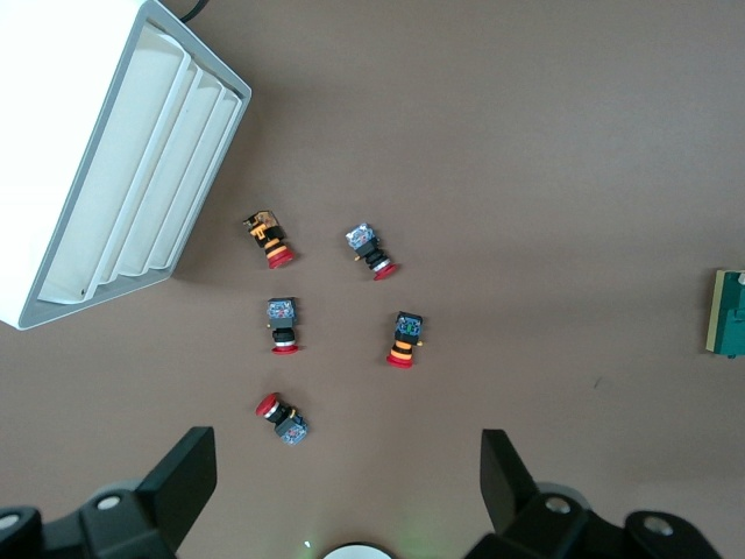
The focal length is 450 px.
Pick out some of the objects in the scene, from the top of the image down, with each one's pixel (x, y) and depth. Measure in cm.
small toy robot figure: [264, 227]; 60.1 cm
small toy robot figure: [362, 239]; 61.1 cm
small toy robot figure: [281, 312]; 62.9 cm
small toy robot figure: [409, 326]; 63.1 cm
small toy robot figure: [289, 425]; 65.8 cm

